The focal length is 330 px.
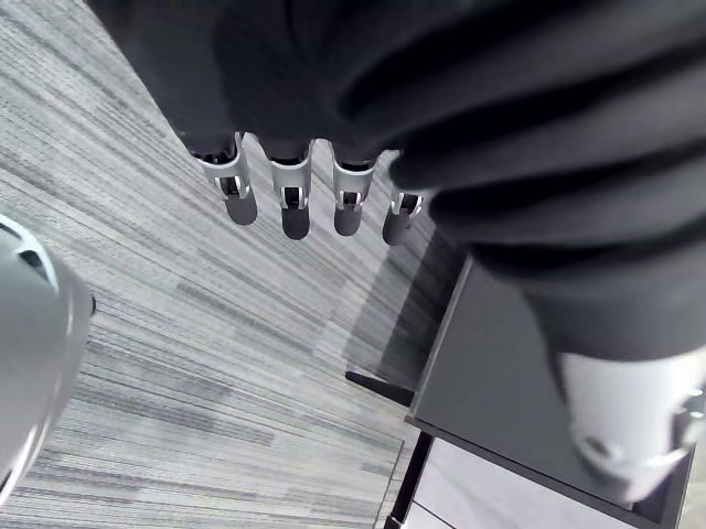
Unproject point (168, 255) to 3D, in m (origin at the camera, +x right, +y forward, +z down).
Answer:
(-0.311, 0.540, -0.031)

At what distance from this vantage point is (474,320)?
658 millimetres

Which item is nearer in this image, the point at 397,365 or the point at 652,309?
the point at 652,309

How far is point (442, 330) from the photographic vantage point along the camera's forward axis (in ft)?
2.333

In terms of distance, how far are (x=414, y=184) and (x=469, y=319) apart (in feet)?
2.056

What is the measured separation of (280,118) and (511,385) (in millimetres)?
571

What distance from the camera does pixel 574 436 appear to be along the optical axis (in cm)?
14.1

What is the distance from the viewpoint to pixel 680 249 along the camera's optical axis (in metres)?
0.077

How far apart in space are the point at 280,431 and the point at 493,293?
52.3 cm

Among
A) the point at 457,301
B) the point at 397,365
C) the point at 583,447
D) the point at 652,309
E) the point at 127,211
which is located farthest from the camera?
the point at 397,365

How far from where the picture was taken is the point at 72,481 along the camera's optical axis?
0.486 meters

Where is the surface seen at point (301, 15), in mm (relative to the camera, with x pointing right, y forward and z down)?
(-12, 65, -50)

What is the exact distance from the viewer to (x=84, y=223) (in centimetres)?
46.9

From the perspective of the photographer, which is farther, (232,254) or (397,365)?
(397,365)

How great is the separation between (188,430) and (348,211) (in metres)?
0.586

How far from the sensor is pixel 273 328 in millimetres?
674

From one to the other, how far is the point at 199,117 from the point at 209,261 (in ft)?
1.744

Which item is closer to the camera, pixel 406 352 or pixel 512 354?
pixel 512 354

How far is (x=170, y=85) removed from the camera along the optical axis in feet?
0.285

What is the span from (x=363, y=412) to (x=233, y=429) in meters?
0.334

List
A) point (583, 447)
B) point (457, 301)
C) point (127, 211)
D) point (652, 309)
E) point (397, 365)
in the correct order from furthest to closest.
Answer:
point (397, 365) → point (457, 301) → point (127, 211) → point (583, 447) → point (652, 309)

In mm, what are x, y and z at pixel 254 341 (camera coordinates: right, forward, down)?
(-209, 649, 130)

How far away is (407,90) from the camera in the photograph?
0.067 m
